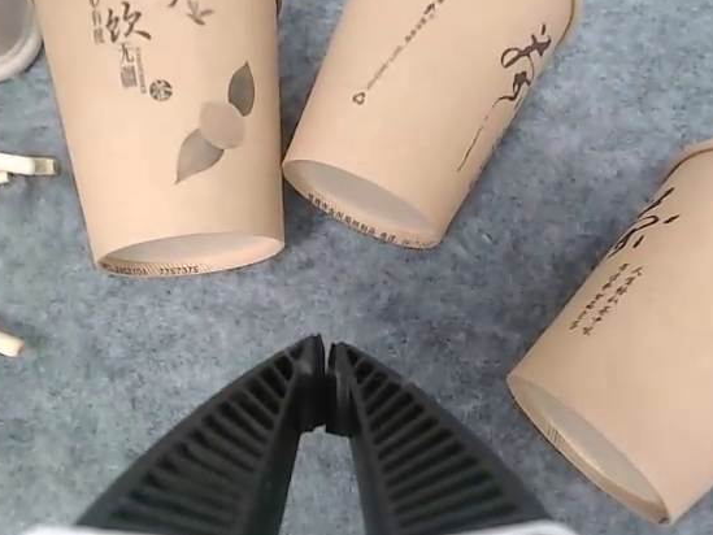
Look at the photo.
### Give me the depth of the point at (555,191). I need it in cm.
~20.7 cm

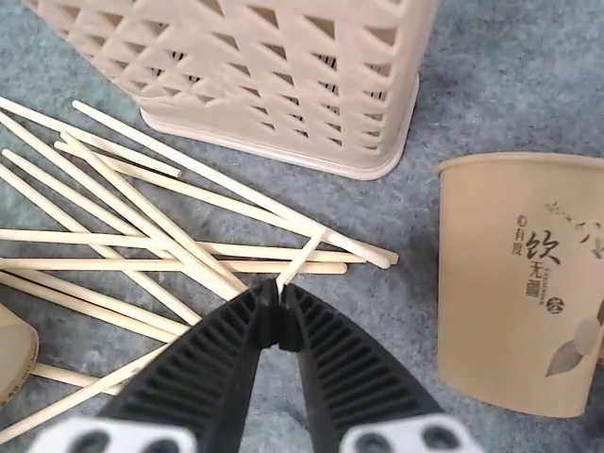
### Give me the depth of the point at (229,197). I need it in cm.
~22.5 cm

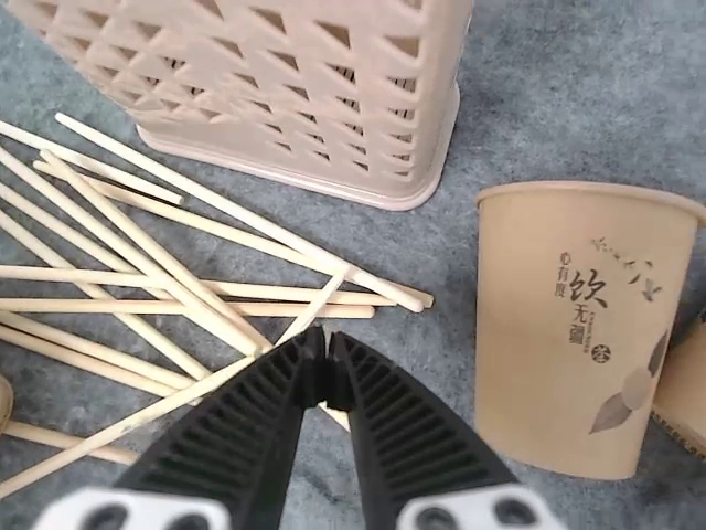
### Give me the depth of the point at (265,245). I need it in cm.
~22.0 cm

